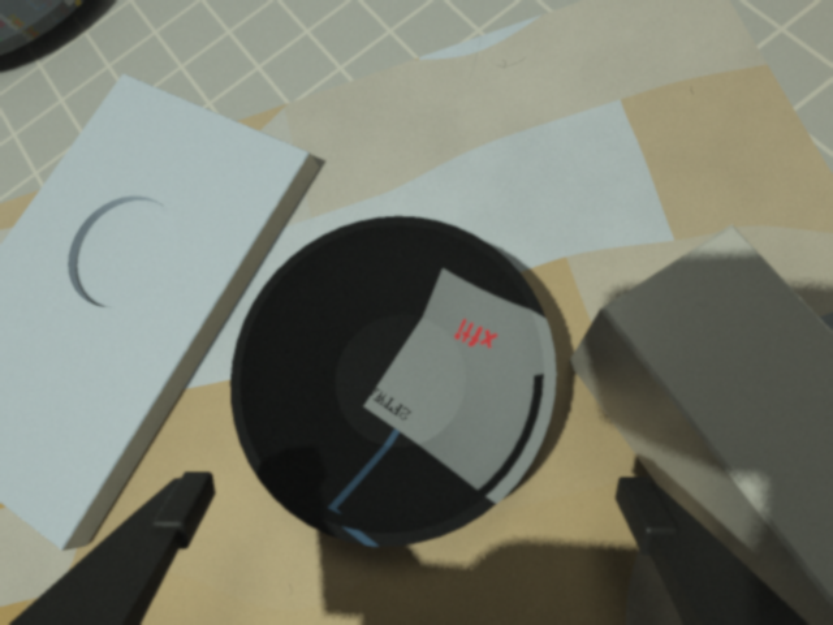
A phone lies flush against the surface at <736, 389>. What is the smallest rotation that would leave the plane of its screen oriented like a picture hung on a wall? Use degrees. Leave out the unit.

90

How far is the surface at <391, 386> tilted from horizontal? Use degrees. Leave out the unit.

0

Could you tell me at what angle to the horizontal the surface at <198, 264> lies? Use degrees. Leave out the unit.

0

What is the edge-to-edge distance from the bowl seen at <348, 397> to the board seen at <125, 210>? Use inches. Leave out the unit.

1.1

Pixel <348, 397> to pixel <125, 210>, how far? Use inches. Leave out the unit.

4.6

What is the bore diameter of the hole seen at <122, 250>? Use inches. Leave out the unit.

1.8

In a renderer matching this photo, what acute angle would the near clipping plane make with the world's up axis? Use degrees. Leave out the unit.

72

